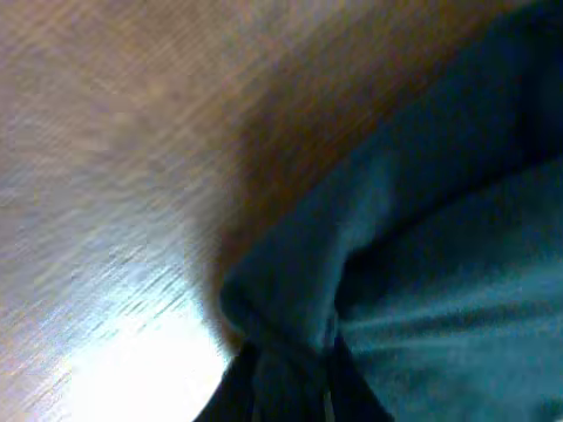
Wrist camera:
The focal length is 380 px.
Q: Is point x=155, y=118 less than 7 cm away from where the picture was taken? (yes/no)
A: no
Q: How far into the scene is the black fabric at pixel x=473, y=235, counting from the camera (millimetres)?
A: 95 mm
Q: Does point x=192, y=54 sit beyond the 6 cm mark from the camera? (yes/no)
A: yes
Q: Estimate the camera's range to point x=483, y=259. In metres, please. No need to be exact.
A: 0.09 m
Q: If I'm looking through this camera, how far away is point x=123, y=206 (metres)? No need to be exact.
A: 0.10 m
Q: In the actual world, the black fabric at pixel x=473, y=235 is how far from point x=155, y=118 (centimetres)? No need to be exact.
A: 8 cm
